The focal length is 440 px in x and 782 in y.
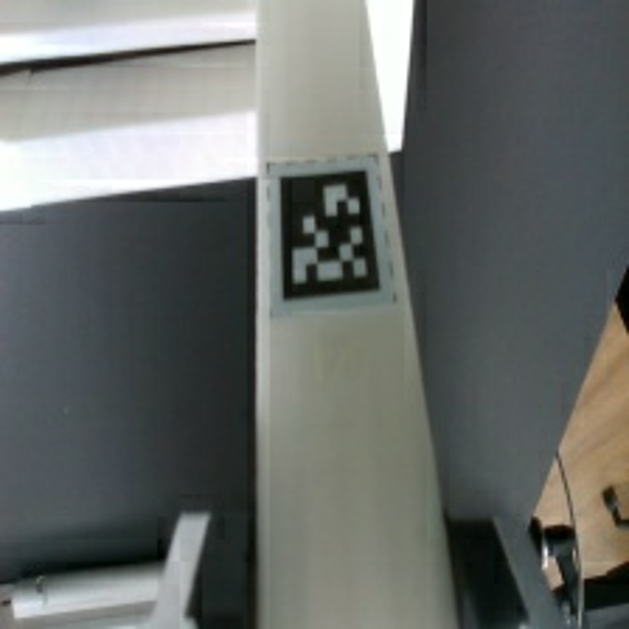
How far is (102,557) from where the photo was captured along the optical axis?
42.8 centimetres

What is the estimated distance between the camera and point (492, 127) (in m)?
0.24

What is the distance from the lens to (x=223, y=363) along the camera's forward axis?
0.31 m

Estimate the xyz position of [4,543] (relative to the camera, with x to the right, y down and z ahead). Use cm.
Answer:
(-28.7, 12.0, 40.3)

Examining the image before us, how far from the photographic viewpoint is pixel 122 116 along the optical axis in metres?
0.20

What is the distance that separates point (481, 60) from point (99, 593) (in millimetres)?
421

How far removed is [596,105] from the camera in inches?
9.55

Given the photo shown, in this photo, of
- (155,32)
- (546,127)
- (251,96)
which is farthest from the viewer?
(546,127)

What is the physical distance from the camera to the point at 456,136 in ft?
0.80

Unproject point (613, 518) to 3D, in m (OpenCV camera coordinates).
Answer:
(1.710, 0.682, 2.578)

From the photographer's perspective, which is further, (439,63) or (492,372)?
(492,372)

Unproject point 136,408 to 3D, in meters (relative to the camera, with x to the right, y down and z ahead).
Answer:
(-0.136, 0.041, 0.330)

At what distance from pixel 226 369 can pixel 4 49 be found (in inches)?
6.92

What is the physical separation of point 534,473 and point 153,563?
14.60 inches

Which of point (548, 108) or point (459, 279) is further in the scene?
point (459, 279)

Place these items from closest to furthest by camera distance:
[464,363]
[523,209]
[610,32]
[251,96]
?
[251,96] → [610,32] → [523,209] → [464,363]

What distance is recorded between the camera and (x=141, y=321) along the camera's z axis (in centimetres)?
29.0

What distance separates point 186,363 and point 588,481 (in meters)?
2.64

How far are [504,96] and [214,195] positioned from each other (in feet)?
0.53

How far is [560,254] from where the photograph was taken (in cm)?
29.1

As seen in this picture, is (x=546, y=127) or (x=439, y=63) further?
(x=546, y=127)

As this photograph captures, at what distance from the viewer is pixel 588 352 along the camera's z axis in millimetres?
341

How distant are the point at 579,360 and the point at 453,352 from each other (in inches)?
4.09
